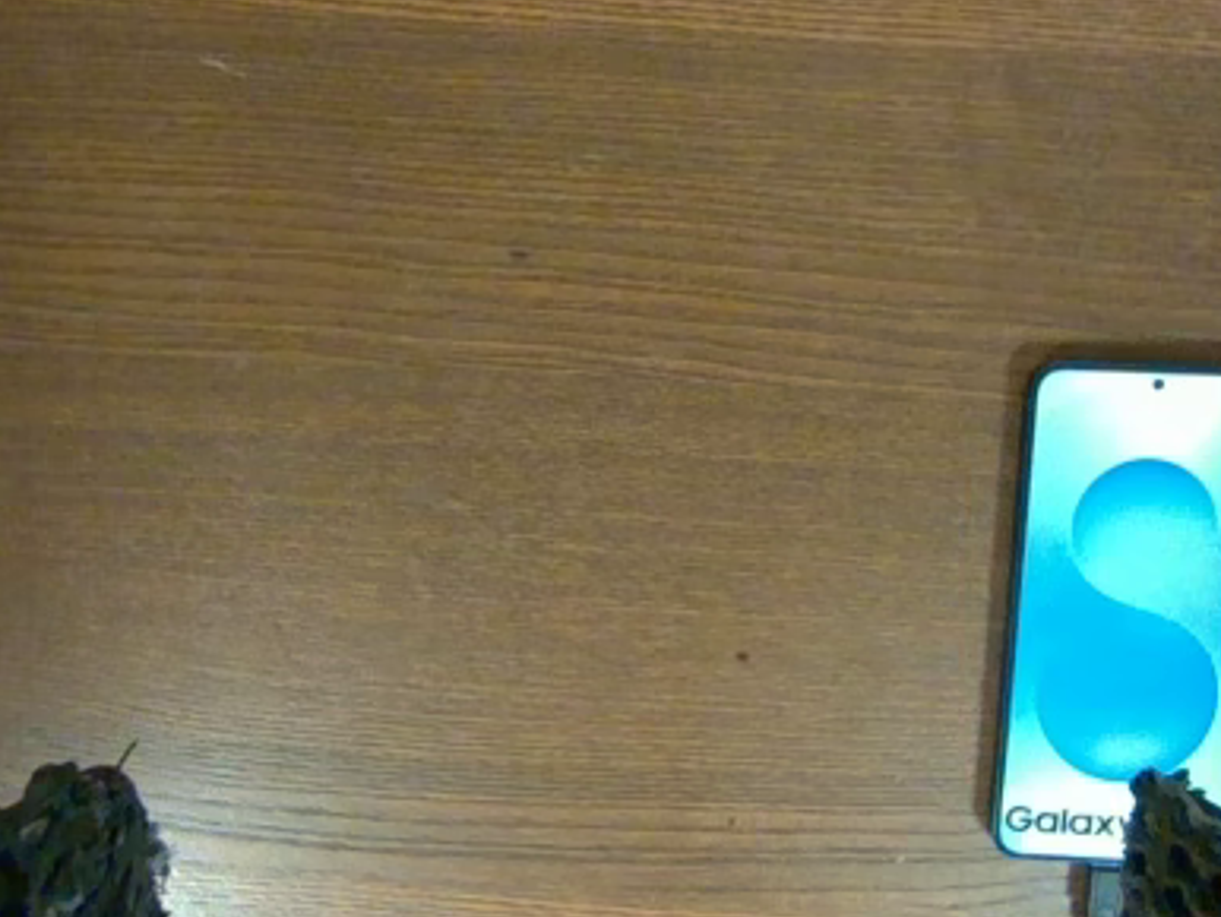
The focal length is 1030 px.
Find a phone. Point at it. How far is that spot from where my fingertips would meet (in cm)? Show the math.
Where the fingertips would meet: at (647, 833), depth ≈ 9.5 cm
Phone: at (1149, 456), depth ≈ 31.4 cm
Forward = object depth - fingertip depth = 31.4 - 9.5 = 21.9 cm
Right of the fingertips ≈ 15.2 cm
Down from the fingertips ≈ -3.8 cm
Distance = sqrt(forward^2 + right^2 + down^2) = sqrt(21.9^2 + 15.2^2 + (-3.8)^2) = 26.9 cm
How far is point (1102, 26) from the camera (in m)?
0.31
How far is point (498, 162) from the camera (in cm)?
31.8
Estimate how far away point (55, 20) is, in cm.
31.6
